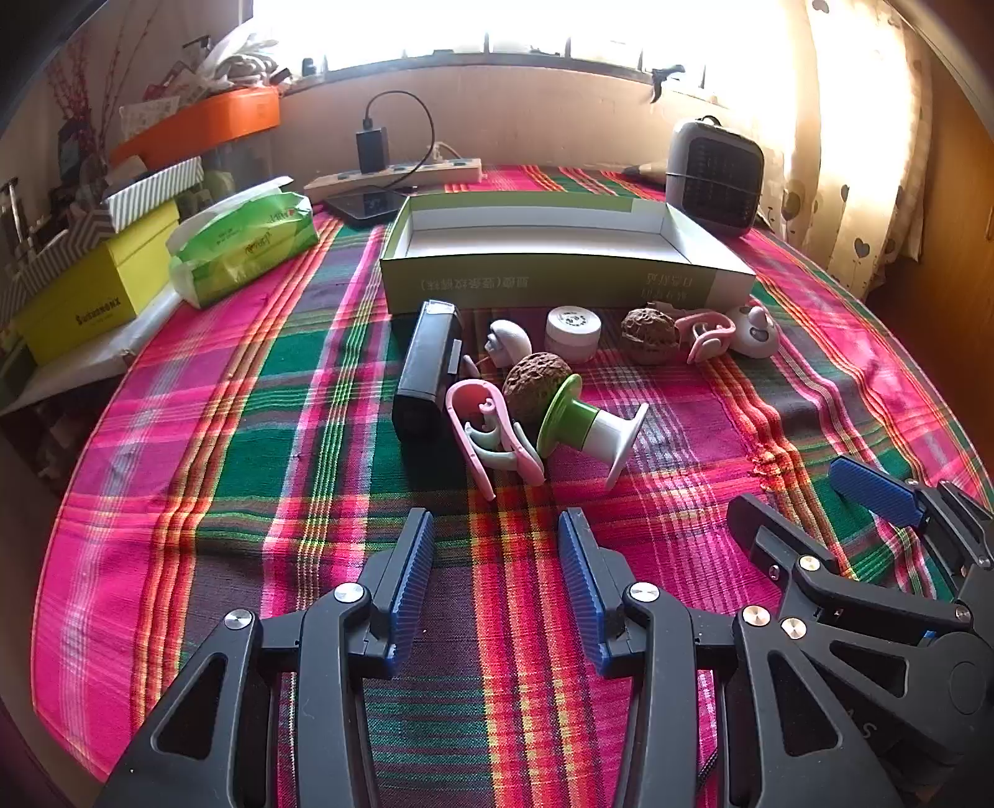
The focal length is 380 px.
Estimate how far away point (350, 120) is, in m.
0.462
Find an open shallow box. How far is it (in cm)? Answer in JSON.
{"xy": [559, 273], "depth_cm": 19.8}
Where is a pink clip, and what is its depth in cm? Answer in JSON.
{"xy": [491, 436], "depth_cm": 13.9}
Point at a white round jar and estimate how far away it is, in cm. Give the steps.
Location: (573, 332)
Edge pixels: (545, 330), (599, 340)
Size in pixels = √((599 - 545)² + (340 - 330)²) = 55 px
Actual size ≈ 2.7 cm
Depth = focal length × actual size / size in pixels = 380 × 2.7 / 55 = 18.7 cm
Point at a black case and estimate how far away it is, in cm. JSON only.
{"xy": [425, 366], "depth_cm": 14.6}
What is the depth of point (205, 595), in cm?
10.2
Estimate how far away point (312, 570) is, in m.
0.113
